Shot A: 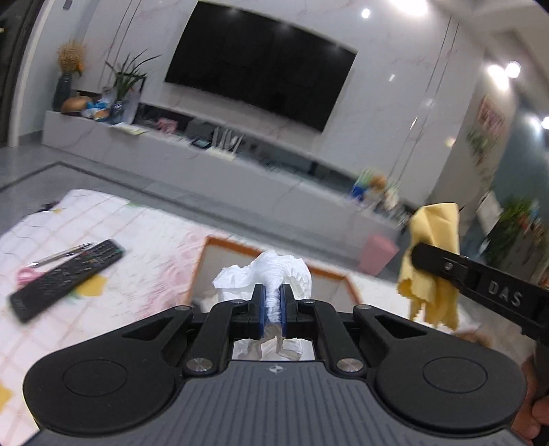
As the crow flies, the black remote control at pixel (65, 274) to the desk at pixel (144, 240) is 0.2 metres.
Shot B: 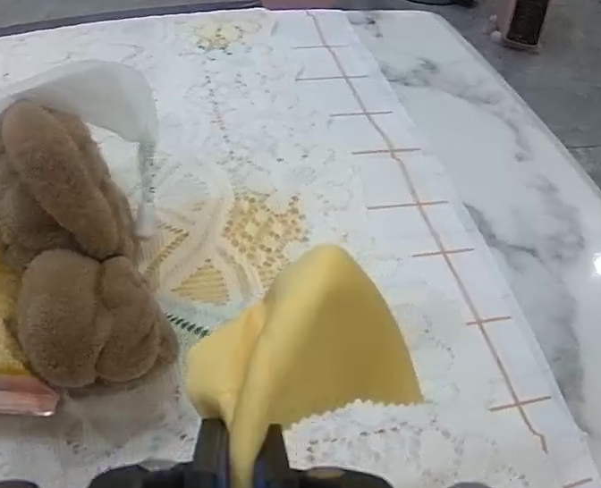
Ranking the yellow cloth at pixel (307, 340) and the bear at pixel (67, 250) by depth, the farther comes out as the bear.
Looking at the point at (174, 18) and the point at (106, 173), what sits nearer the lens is the point at (106, 173).
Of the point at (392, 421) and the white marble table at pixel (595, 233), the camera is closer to the point at (392, 421).
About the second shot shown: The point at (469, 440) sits 0.3 metres from the camera.
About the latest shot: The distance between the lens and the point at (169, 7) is 1.5 metres.
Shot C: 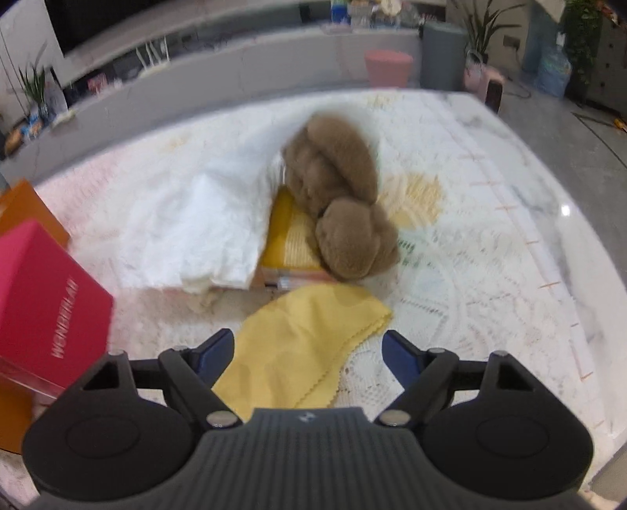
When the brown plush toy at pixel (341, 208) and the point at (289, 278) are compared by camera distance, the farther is the point at (289, 278).
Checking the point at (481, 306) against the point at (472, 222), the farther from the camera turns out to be the point at (472, 222).
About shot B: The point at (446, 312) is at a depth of 0.3 metres.
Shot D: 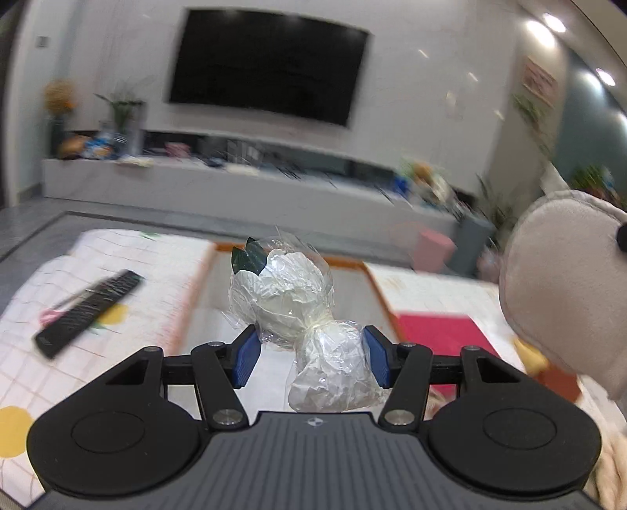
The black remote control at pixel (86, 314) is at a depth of 0.3 metres.
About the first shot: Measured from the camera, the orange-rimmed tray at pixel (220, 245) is 0.3 metres away.
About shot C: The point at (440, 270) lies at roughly 0.2 metres from the camera.
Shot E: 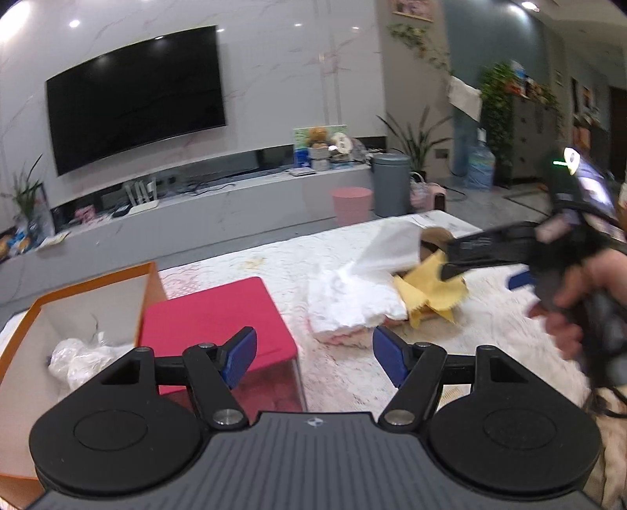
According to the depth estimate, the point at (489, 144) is 2.3 metres from the camera.
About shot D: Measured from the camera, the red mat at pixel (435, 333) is 0.3 metres away.
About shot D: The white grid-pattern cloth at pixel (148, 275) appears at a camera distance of 0.5 metres.
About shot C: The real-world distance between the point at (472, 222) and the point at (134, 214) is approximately 0.3 metres.
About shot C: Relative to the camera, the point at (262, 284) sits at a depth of 0.2 metres.
